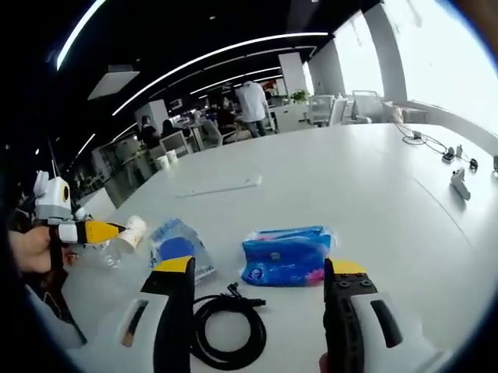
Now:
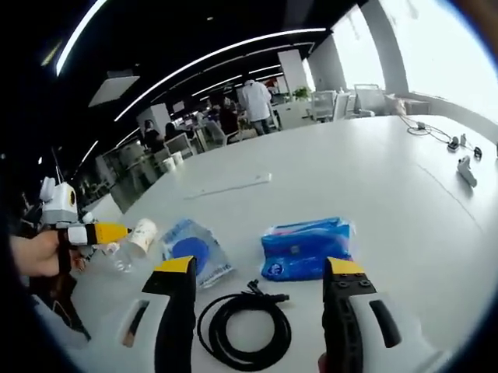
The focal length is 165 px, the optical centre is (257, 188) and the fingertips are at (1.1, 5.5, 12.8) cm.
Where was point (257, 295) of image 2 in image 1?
[236, 298]
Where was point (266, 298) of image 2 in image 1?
[244, 301]
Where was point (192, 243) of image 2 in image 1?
[179, 243]
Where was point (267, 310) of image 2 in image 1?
[243, 313]
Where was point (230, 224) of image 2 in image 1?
[216, 226]
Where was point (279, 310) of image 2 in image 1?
[256, 314]
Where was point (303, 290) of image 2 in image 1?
[281, 296]
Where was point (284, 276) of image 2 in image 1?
[263, 281]
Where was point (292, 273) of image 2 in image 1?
[272, 279]
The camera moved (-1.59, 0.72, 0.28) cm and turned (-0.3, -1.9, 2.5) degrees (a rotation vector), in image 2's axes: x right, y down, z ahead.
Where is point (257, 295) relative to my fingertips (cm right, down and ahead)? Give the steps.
Match in image 1: (236, 298)
Lens distortion: too large to triangulate
Depth by eye: about 18.0 cm
Right of the camera: about 0.1 cm
Down from the camera: about 13.9 cm
Offset = (right, down, depth) - fingertips = (0.1, 13.9, 18.0) - (1.1, 5.5, 12.8) = (-1.0, 8.4, 5.2) cm
Is that point where the fingertips would close? no
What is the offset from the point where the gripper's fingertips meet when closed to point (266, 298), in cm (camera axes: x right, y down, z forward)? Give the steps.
Match in image 1: (244, 301)
Lens distortion: too large to triangulate
Depth by eye: about 17.1 cm
Right of the camera: about 1.1 cm
Down from the camera: about 13.6 cm
Offset = (right, down, depth) - fingertips = (1.1, 13.6, 17.1) - (1.1, 5.5, 12.8) = (0.0, 8.1, 4.3) cm
Is that point where the fingertips would close? no
